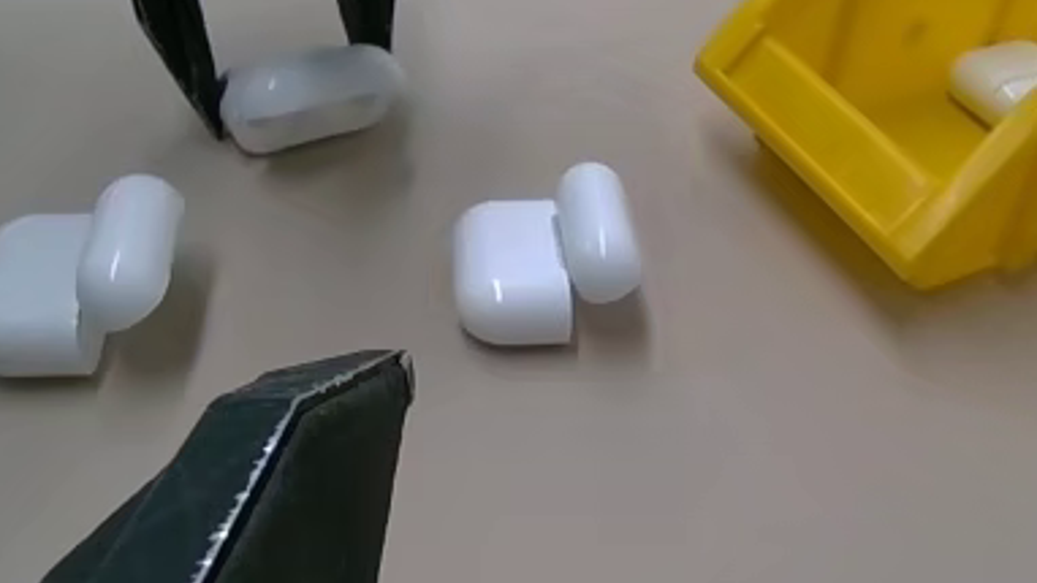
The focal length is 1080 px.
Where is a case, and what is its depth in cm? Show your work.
Position in the image: (310, 90)
Endpoints: (221, 119), (399, 71)
Span in the image = sqrt((399 - 221)^2 + (119 - 71)^2) = 184 px
Actual span: about 5.5 cm
Distance from the camera = focal length * actual span / span in the image = 1080 * 5.5 / 184 = 32.3 cm
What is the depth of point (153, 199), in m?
0.265
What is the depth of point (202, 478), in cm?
6.7
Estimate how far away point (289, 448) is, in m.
0.070
